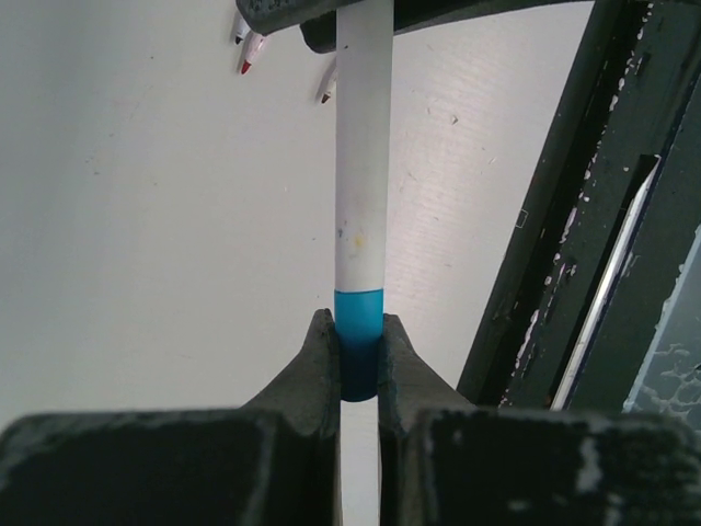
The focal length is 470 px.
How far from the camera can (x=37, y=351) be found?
0.273 metres

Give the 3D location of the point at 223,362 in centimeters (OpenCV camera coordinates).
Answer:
(-8.0, 6.3, 30.0)

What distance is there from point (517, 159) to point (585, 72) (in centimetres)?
7.8

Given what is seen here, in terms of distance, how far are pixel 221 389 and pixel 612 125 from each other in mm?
325

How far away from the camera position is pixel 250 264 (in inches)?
11.43

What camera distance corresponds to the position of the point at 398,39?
281mm

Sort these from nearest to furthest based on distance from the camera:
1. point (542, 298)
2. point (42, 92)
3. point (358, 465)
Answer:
point (358, 465) → point (42, 92) → point (542, 298)

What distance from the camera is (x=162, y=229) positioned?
27.4 centimetres

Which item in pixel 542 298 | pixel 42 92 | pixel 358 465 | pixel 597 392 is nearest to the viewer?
pixel 358 465

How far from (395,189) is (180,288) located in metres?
0.146

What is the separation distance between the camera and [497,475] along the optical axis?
31 millimetres

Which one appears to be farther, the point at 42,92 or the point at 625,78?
the point at 625,78

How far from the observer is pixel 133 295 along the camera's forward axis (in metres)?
0.278

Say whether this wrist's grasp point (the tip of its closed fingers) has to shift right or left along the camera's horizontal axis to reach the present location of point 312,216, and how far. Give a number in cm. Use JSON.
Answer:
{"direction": "left", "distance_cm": 2.7}

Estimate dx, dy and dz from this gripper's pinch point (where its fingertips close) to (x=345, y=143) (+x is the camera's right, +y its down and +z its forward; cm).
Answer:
(-0.5, -4.6, -4.1)

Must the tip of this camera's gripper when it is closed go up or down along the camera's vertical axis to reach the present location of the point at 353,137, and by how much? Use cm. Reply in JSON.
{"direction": "up", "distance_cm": 4.7}

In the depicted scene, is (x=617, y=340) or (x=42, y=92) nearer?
(x=42, y=92)

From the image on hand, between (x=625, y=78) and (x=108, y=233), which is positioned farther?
(x=625, y=78)

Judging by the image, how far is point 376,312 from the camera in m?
0.117

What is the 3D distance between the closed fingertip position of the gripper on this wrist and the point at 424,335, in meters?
0.191

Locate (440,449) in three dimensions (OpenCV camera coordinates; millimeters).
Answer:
(6, 13, 32)

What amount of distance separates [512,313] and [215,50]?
267 mm

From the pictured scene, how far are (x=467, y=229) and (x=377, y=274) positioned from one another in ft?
0.721

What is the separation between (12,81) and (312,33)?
200mm

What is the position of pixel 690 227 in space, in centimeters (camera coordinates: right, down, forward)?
(27.1, -2.8, 36.2)

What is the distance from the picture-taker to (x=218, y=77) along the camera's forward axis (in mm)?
263

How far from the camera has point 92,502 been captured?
0.031m
